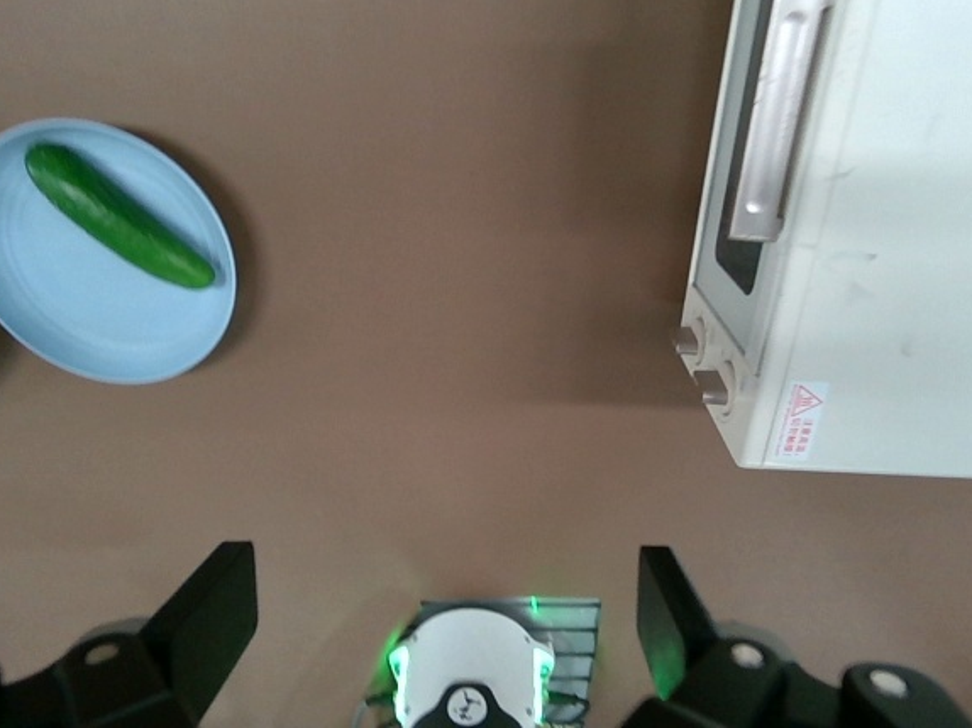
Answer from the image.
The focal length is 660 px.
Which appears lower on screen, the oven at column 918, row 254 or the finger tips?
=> The finger tips
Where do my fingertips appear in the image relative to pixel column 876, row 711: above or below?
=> Above
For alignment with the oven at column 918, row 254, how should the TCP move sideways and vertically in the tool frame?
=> Right by 231mm, up by 65mm
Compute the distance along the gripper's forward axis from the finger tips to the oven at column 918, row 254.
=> 200mm
